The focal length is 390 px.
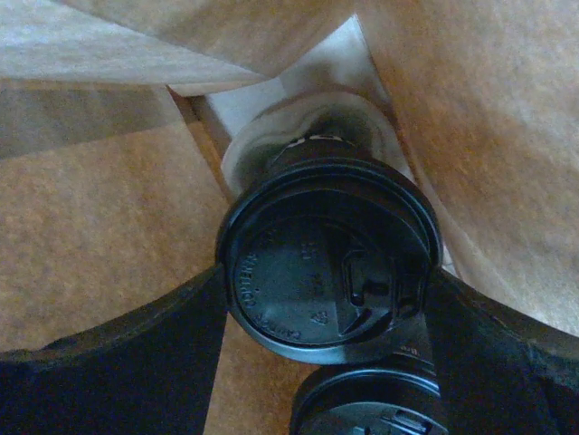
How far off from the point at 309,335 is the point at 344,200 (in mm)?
48

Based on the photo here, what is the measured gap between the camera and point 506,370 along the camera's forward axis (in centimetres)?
6.6

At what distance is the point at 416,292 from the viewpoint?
12.6cm

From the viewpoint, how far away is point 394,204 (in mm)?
124

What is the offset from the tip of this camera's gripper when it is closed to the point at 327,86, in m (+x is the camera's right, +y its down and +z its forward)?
(0.011, -0.102, 0.097)

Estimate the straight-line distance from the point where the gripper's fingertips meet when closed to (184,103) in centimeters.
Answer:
16.1

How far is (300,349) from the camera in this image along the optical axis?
0.134 meters

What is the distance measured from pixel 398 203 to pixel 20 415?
106 millimetres

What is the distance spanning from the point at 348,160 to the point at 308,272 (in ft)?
0.127

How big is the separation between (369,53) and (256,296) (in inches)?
6.95

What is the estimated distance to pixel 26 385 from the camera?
51mm

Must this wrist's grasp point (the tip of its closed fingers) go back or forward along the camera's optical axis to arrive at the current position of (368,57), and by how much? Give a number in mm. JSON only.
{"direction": "forward", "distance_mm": 90}

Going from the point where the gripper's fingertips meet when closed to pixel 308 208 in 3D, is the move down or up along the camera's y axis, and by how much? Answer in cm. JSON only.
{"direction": "up", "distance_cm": 2.3}

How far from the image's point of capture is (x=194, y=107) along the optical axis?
0.260m

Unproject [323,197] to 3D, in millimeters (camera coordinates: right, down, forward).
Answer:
(11, -6, 121)

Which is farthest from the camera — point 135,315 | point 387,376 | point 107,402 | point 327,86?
point 327,86

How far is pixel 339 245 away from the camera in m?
0.124

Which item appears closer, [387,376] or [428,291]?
[428,291]

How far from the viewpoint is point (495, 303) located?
9.6 centimetres

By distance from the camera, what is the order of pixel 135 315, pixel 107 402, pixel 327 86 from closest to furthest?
pixel 107 402
pixel 135 315
pixel 327 86

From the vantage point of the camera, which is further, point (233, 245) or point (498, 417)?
point (233, 245)

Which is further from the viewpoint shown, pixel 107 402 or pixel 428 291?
pixel 428 291

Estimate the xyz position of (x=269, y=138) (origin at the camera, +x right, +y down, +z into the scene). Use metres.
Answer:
(-0.010, -0.043, 0.214)

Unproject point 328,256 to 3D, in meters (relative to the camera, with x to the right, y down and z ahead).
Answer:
(0.013, 0.013, 0.125)

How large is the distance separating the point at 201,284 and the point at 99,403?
0.190ft

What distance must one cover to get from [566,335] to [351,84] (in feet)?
0.664

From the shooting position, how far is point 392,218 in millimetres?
120
